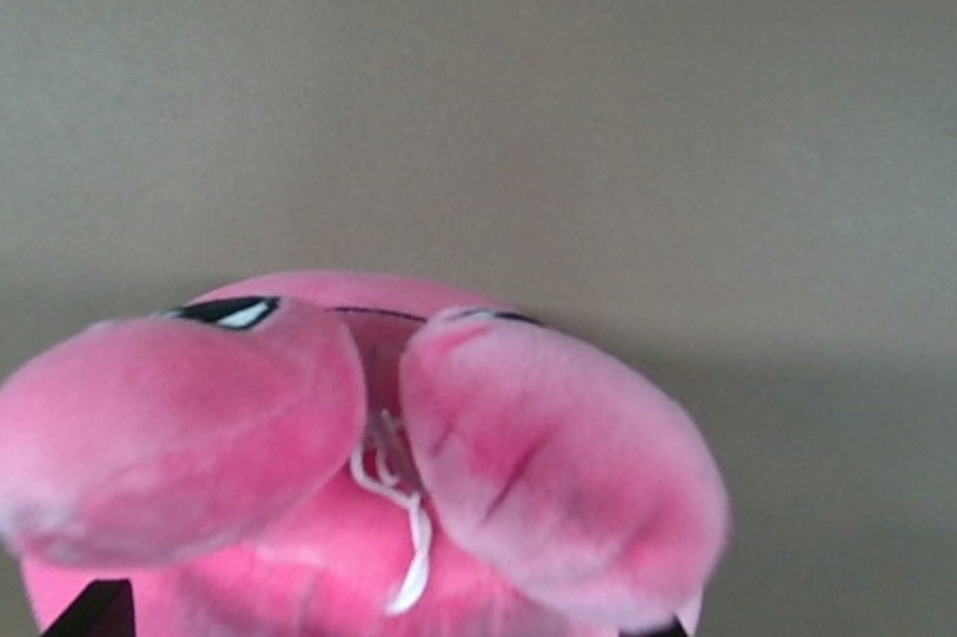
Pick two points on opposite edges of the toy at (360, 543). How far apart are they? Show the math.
Actual span ≈ 12.9 cm
Endpoints: (5, 543), (721, 543)
Span in pixels = 721 - 5 = 716 px
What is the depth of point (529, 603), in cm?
18.8
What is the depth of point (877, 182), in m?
0.29
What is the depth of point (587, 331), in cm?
29.3
